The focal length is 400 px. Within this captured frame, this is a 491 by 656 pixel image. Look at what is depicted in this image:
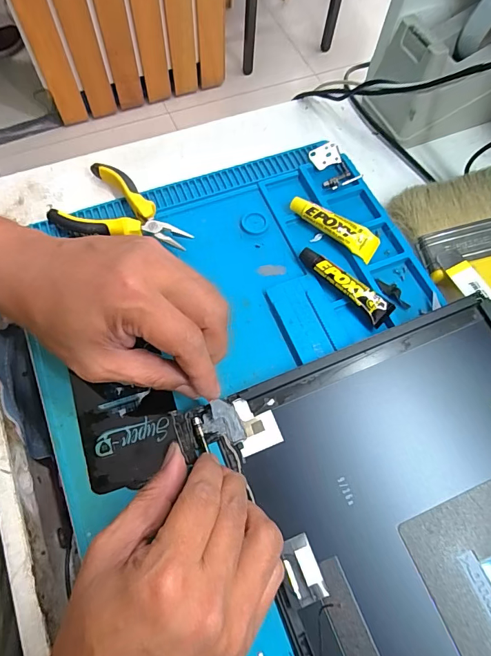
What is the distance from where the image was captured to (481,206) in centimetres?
34.3

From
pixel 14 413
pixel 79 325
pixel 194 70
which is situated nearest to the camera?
pixel 79 325

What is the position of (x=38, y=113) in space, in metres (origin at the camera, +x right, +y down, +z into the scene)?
(-0.730, -0.757, 1.418)

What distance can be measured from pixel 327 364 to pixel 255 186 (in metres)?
0.182

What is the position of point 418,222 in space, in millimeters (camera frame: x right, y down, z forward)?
(151, -91, 348)

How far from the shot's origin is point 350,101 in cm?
41.8

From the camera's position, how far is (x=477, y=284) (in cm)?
32.1

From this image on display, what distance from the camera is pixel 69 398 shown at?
29.4 cm

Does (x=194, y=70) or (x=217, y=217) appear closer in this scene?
(x=217, y=217)

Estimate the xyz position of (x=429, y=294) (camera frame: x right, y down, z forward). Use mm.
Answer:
(155, -28, 339)

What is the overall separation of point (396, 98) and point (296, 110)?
0.331 feet

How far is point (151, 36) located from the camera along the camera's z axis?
1315 millimetres

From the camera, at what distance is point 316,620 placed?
9.50 inches

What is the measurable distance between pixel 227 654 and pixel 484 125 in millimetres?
506

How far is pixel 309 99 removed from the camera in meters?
0.422

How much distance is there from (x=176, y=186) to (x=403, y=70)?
229mm

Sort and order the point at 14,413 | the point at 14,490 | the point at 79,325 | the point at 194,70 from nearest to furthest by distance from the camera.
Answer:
the point at 79,325 → the point at 14,490 → the point at 14,413 → the point at 194,70

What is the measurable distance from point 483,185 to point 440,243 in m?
0.065

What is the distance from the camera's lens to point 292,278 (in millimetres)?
335

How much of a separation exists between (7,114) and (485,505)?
179.5 cm

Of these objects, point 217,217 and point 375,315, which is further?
point 217,217

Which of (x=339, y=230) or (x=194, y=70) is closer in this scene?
(x=339, y=230)

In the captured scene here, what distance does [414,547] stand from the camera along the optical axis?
0.255m
